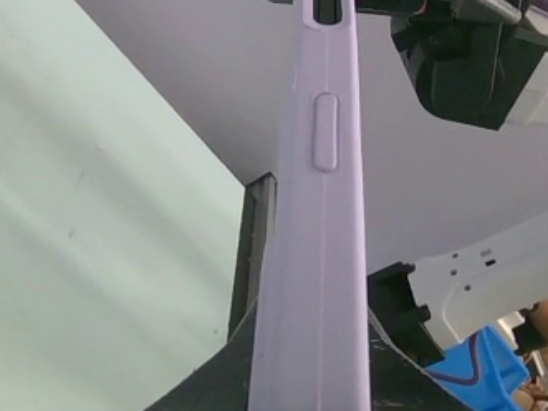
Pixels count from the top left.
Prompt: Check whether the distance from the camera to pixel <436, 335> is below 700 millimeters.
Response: Yes

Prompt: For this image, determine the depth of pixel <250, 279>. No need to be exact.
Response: 639 millimeters

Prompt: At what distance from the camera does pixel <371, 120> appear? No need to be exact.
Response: 784 millimeters

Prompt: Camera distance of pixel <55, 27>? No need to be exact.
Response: 578 millimeters

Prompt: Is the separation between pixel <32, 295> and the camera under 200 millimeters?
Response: No

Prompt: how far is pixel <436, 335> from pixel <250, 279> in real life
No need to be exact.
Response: 204 millimeters

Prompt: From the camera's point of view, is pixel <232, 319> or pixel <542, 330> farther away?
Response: Pixel <542, 330>

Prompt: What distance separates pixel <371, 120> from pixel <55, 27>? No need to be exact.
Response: 375 millimeters

